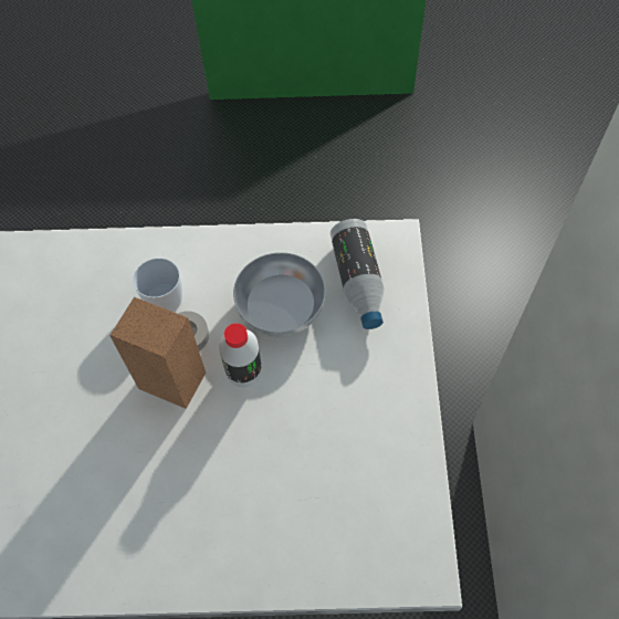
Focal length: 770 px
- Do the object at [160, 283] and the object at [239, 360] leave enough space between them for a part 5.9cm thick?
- Yes
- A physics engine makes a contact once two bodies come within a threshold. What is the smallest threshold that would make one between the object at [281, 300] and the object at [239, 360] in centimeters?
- 2.3cm
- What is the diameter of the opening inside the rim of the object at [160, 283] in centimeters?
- 6.4cm
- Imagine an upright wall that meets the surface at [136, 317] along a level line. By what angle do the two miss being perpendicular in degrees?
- 0 degrees
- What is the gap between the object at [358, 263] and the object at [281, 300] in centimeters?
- 2.7cm
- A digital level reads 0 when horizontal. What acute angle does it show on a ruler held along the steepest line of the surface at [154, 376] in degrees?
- 90 degrees
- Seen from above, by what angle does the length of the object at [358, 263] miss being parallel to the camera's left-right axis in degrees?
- 79 degrees
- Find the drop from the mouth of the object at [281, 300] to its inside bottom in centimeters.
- 3.5cm
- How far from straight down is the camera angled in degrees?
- 29 degrees
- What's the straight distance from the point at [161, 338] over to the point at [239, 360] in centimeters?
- 11.9cm
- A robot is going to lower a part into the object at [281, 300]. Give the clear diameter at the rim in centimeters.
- 12.9cm
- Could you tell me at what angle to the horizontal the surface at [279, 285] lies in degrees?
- 0 degrees
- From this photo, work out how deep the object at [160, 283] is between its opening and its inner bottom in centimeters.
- 6.0cm
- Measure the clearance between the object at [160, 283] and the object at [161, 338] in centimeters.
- 5.7cm
